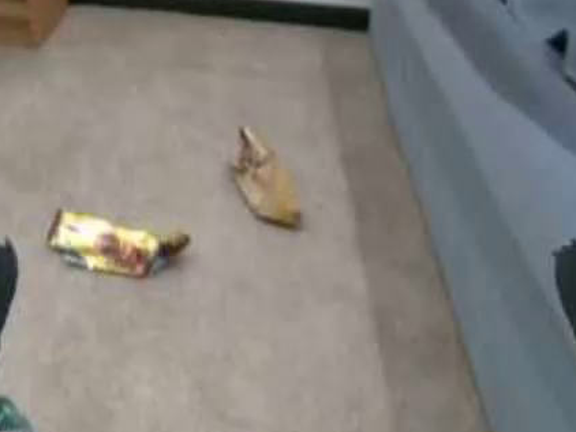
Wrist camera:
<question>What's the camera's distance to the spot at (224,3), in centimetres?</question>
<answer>Approx. 184.2 centimetres</answer>
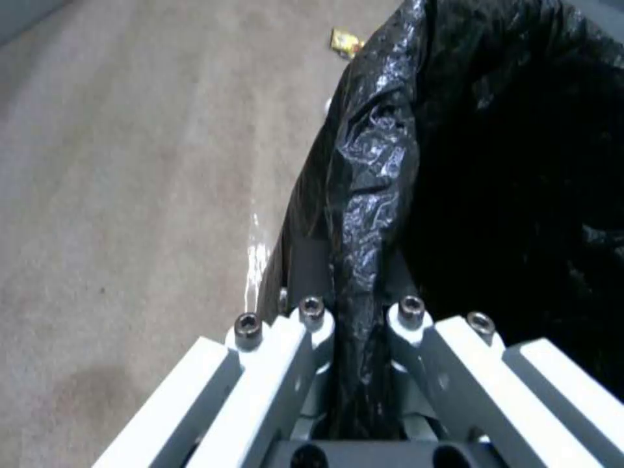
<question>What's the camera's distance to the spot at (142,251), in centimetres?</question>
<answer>Approx. 48.4 centimetres</answer>
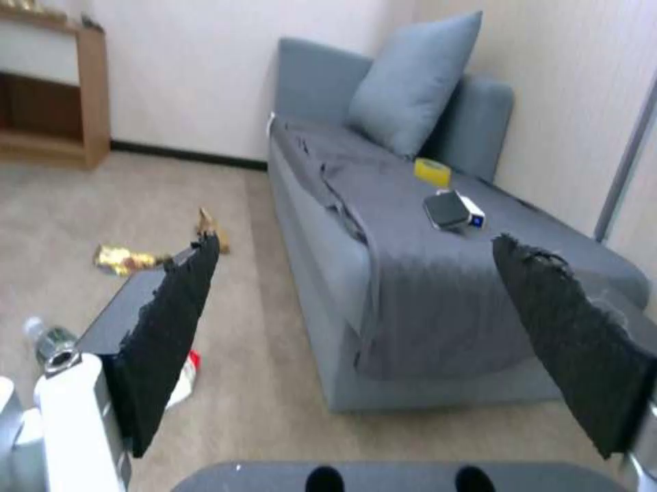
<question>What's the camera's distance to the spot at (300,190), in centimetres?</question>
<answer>Approx. 96.5 centimetres</answer>
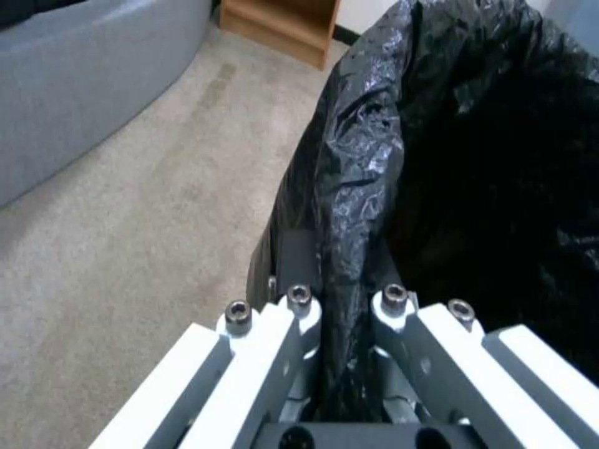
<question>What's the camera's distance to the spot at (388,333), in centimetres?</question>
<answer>Approx. 8.8 centimetres</answer>
